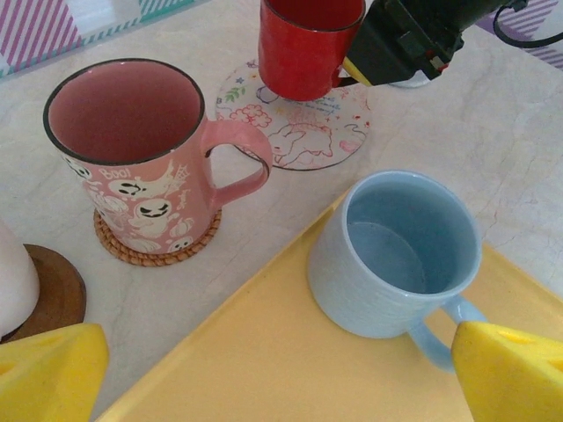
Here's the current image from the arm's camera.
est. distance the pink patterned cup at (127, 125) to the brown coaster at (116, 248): 100 mm
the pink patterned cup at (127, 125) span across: 88 mm
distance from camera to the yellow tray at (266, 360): 246 mm
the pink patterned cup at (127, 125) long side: 128 mm
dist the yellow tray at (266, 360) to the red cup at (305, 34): 247 mm
